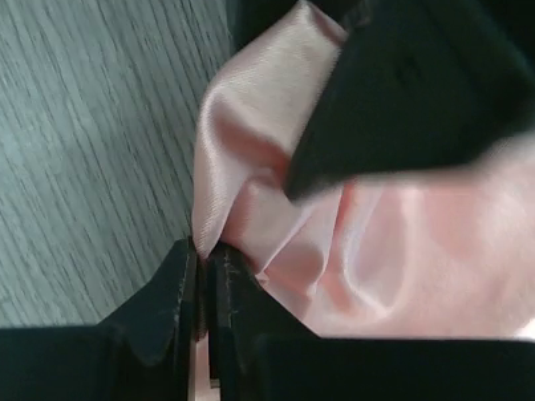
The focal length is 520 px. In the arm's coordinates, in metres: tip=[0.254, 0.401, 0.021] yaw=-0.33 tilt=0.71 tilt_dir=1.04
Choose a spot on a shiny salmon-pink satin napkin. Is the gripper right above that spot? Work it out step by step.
Shiny salmon-pink satin napkin: at (518, 244)
Going straight down, the gripper lands at: (205, 251)
Offset right in the picture ≈ 0.092 m
Offset up in the picture ≈ 0.002 m
Picture right, in the arm's axes = (cos(yaw), sin(yaw)) = (cos(-0.33), sin(-0.33)) = (0.946, -0.324)
Picture up, in the arm's axes = (-sin(yaw), cos(yaw)) = (0.324, 0.946)
Move = offset right × picture right + offset up × picture up = 0.092 × (0.946, -0.324) + 0.002 × (0.324, 0.946) = (0.088, -0.028) m
New position = tip + move = (0.254, 0.401) + (0.088, -0.028) = (0.342, 0.373) m
Distance to move = √(0.088² + (-0.028)²) = 0.092 m
Lined up (within 0.02 m)? 0.092 ≥ 0.02, so no
